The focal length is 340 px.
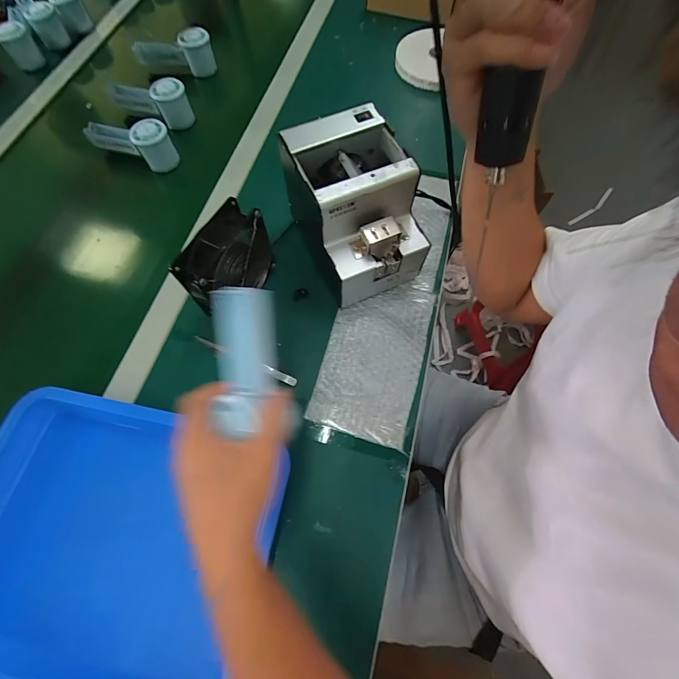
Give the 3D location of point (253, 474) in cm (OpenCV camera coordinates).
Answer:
(-6.2, 9.7, 24.3)

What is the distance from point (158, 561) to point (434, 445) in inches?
16.43

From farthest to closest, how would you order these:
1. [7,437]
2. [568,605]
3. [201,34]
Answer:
[201,34] > [7,437] > [568,605]

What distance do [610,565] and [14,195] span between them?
142.2 cm

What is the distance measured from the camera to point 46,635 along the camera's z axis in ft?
1.060

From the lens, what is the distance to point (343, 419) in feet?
1.357

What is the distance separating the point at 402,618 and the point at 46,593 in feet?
1.397

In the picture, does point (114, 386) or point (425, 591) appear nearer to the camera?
point (425, 591)

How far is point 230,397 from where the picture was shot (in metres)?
0.286

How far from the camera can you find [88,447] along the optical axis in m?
0.400

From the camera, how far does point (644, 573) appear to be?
0.563ft

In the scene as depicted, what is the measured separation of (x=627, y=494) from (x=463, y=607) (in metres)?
0.397

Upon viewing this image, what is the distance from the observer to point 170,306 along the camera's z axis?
53.4cm

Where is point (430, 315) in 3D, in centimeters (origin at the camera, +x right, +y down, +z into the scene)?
(12.6, -3.2, 46.4)

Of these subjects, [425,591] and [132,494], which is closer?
[132,494]

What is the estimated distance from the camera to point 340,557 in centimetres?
35.6

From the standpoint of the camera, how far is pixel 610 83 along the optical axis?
1.177ft

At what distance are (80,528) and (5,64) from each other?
0.942 m

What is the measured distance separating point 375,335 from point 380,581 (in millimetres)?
275

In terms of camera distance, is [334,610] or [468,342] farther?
[468,342]

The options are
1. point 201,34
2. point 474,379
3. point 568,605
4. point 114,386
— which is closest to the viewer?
point 568,605

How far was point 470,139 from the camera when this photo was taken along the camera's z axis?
0.263m

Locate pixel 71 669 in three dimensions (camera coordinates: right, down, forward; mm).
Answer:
(-246, 303, 309)
